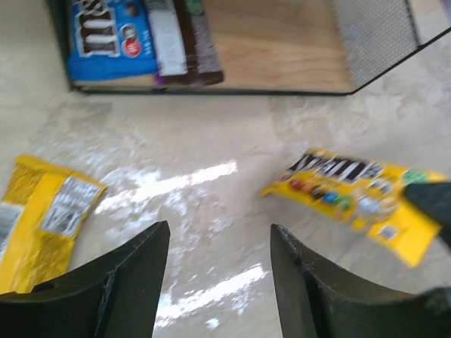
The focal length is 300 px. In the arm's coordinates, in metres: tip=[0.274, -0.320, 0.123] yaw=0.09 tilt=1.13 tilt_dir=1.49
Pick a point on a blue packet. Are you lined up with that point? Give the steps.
Blue packet: at (110, 29)
Going straight down, the gripper lands at: (178, 243)
Gap right in the picture ≈ -0.068 m
Gap up in the picture ≈ 0.156 m
Picture right, in the arm's axes = (cos(yaw), sin(yaw)) = (cos(0.09), sin(0.09)) = (0.996, 0.090)
Picture up, in the arm's axes = (-sin(yaw), cos(yaw)) = (-0.090, 0.996)
Move = gap right × picture right + gap up × picture up = -0.068 × (0.996, 0.090) + 0.156 × (-0.090, 0.996) = (-0.082, 0.149) m
Goal = tip + move = (0.274, -0.320) + (-0.082, 0.149) = (0.192, -0.171) m
Length of the move = √((-0.082)² + 0.149²) = 0.170 m
Lined up (within 0.02 m)? 0.170 ≥ 0.02, so no
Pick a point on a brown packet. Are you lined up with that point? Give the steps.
Brown packet: at (187, 58)
Going straight down, the gripper lands at: (178, 243)
Gap right in the picture ≈ -0.006 m (measured in the arm's xy plane; from this camera angle, the point appears right of the landing spot)
Gap up in the picture ≈ 0.156 m
Picture right, in the arm's axes = (cos(yaw), sin(yaw)) = (cos(0.09), sin(0.09)) = (0.996, 0.090)
Picture up, in the arm's axes = (-sin(yaw), cos(yaw)) = (-0.090, 0.996)
Move = gap right × picture right + gap up × picture up = -0.006 × (0.996, 0.090) + 0.156 × (-0.090, 0.996) = (-0.020, 0.155) m
Goal = tip + move = (0.274, -0.320) + (-0.020, 0.155) = (0.254, -0.165) m
Length of the move = √((-0.020)² + 0.155²) = 0.156 m
Lined up (within 0.02 m)? 0.156 ≥ 0.02, so no
